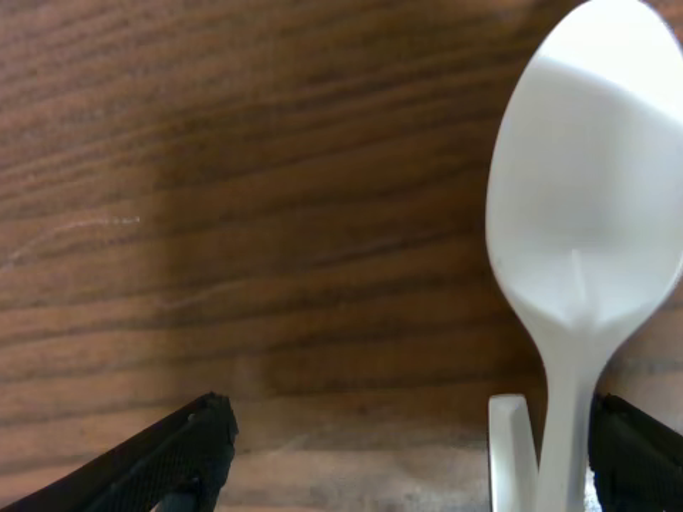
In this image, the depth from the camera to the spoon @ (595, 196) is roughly 8.7 centimetres.
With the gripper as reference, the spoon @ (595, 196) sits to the right.
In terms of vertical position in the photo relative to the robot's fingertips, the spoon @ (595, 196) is further up.
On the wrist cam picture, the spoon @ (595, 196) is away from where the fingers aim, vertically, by 4.4 centimetres up.
